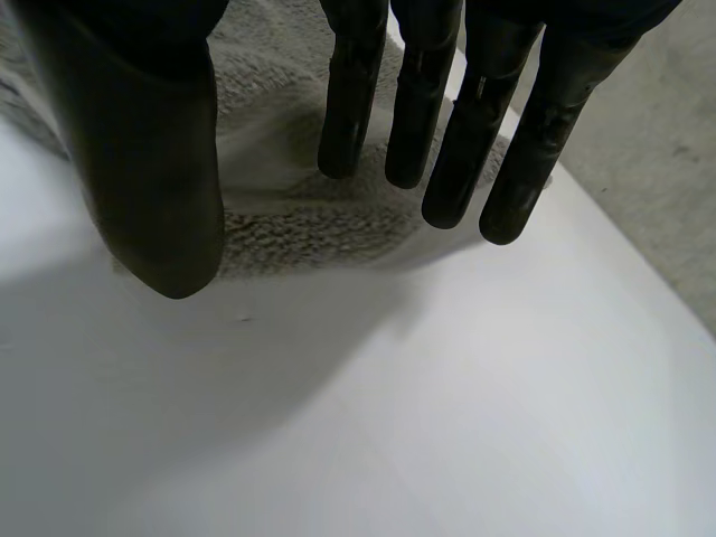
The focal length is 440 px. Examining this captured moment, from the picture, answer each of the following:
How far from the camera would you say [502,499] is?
169mm

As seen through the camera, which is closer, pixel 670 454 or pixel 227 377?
pixel 227 377

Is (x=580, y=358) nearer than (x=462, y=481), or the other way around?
(x=462, y=481)

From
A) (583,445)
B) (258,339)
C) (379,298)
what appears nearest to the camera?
(258,339)

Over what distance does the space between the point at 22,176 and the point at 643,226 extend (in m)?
0.635

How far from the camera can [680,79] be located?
19.28 inches

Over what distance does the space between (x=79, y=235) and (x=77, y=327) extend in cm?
2.9

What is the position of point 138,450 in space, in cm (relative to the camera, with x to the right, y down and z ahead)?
(-5.3, 4.6, 10.8)

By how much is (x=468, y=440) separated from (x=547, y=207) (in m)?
0.306

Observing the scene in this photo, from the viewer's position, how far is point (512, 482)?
17.8cm

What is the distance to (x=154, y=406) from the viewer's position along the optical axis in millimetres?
115

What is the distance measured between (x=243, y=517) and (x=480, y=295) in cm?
16.7

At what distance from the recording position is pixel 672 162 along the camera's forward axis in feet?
1.702

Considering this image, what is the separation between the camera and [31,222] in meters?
0.121

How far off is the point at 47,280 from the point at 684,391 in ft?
1.473

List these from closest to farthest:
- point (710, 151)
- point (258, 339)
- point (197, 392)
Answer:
point (197, 392) < point (258, 339) < point (710, 151)

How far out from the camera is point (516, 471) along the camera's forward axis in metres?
0.183

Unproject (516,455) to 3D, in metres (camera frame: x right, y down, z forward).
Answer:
(0.070, 0.082, 0.188)

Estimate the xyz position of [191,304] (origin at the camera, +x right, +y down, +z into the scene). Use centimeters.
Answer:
(-5.0, 1.2, 13.6)

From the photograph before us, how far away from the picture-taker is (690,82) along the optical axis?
1.596ft

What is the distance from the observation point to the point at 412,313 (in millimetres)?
197

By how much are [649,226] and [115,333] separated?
62.2 cm

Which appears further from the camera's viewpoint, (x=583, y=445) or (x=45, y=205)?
(x=583, y=445)
